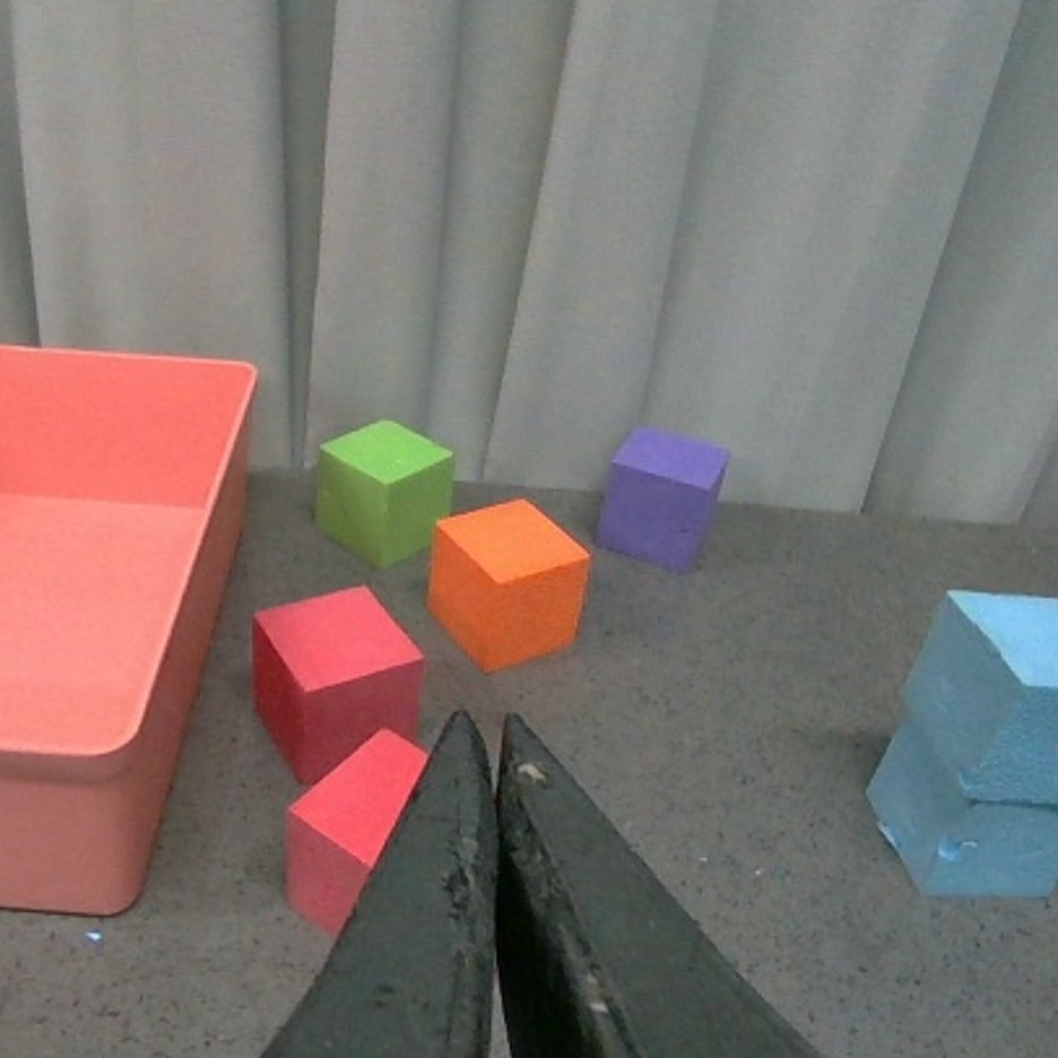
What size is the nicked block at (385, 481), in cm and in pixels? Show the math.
Real size: about 9.1 cm
Opposite edges: (381, 565), (388, 422)
Size in pixels = sqrt((388 - 381)^2 + (565 - 422)^2) = 143 px
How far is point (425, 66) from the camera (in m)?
0.572
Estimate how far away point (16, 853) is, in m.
0.380
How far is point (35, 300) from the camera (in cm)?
67.2
